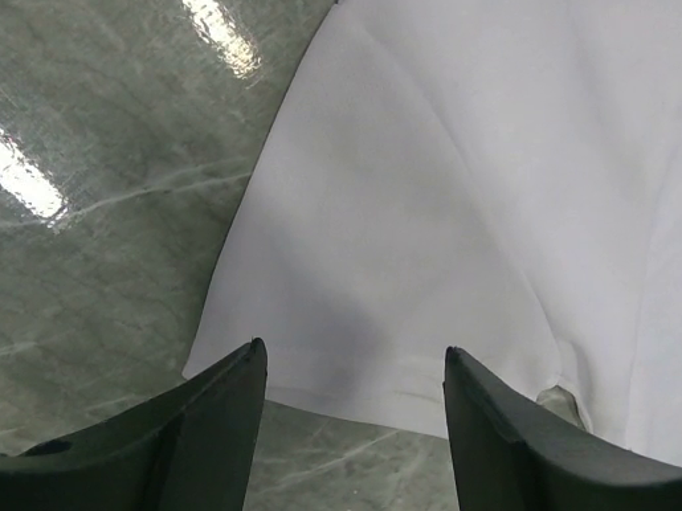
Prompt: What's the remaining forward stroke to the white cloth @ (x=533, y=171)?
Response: 9.5 centimetres

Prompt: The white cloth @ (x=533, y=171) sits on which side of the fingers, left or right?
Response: Right

